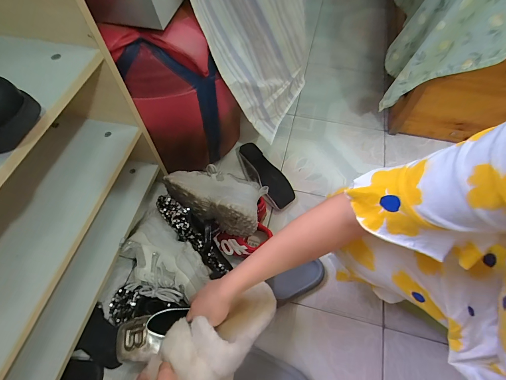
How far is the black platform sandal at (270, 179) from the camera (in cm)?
79.9
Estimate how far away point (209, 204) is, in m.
0.59
